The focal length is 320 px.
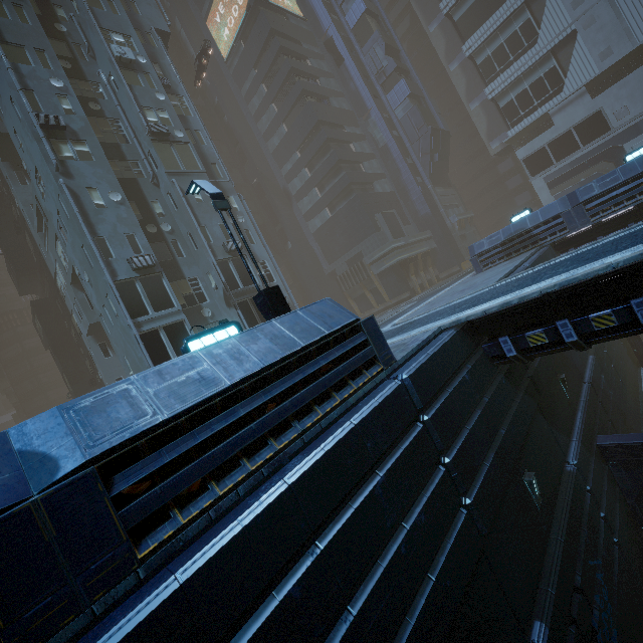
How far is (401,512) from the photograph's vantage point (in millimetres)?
5266

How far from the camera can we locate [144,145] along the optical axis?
21.5 m

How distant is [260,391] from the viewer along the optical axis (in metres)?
5.00

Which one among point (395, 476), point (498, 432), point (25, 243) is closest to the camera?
point (395, 476)

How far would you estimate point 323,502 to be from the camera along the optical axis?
176 inches

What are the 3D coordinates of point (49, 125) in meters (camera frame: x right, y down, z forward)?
(-14.56, -10.52, 17.22)

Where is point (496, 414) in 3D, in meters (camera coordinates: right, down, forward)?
(4.52, 2.40, 8.30)

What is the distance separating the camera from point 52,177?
1684 centimetres

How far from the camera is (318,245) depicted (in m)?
42.5

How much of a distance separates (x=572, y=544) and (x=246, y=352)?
394 inches

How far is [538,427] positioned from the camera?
10078mm

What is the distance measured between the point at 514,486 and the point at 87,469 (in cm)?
907

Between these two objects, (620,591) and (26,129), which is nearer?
(620,591)

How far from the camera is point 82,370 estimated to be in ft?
92.9

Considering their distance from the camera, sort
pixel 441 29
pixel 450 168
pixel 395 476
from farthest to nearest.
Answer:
pixel 450 168, pixel 441 29, pixel 395 476

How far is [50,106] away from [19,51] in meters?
3.66

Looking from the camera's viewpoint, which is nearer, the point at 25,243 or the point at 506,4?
the point at 25,243

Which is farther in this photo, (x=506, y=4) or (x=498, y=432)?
(x=506, y=4)

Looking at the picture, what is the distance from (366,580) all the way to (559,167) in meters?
47.2

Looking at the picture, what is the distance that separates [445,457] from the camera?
21.5 ft

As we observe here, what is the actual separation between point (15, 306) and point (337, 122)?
204 ft

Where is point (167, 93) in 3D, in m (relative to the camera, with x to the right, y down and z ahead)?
(-12.10, -17.85, 25.22)

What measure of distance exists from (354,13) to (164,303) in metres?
47.5
